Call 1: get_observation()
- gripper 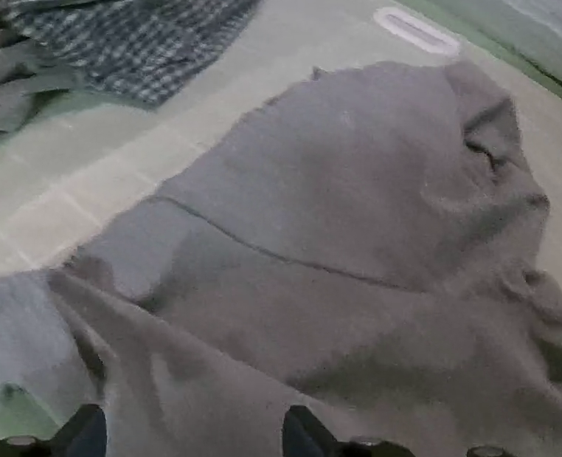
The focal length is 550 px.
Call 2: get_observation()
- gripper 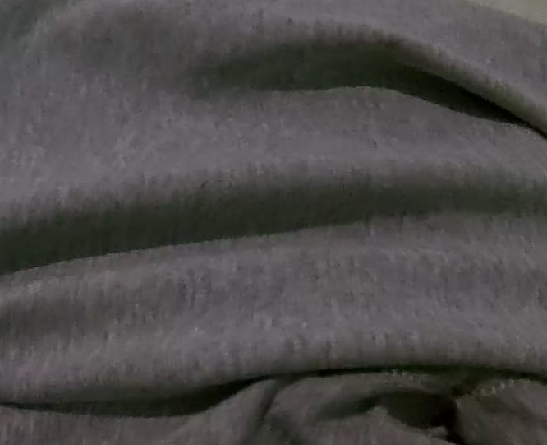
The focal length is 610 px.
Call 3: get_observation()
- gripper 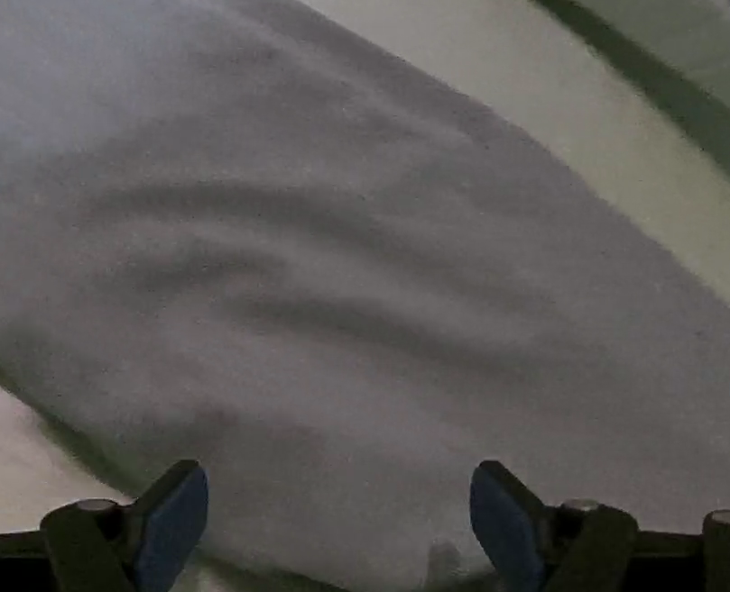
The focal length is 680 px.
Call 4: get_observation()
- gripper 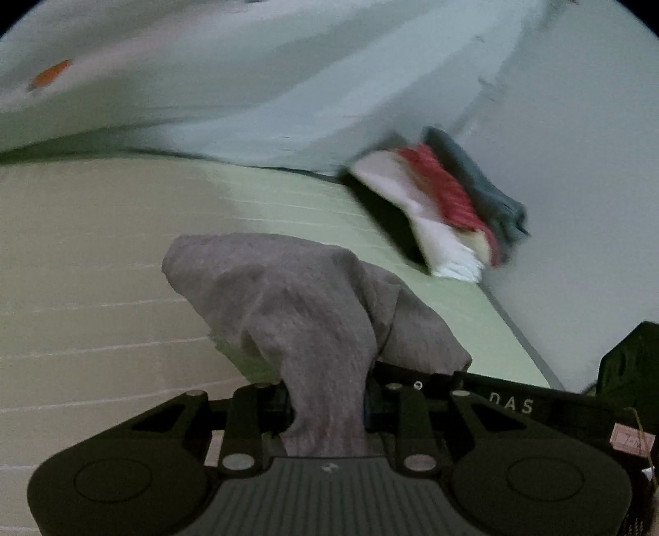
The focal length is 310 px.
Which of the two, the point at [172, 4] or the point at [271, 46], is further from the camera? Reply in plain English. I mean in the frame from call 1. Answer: For the point at [172, 4] versus the point at [271, 46], the deeper object is the point at [271, 46].
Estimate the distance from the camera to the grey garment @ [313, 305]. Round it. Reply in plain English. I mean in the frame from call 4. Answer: The estimated depth of the grey garment @ [313, 305] from the camera is 12 cm.
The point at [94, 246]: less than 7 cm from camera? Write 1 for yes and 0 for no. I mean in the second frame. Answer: 0
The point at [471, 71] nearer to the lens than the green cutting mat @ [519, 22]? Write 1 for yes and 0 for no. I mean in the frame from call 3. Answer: 1
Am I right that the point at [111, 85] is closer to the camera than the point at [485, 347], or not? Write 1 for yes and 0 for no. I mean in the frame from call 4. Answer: 1
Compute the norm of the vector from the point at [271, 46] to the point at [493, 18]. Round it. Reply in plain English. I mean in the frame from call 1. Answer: Measured point to point, the point at [271, 46] and the point at [493, 18] are 26 cm apart.
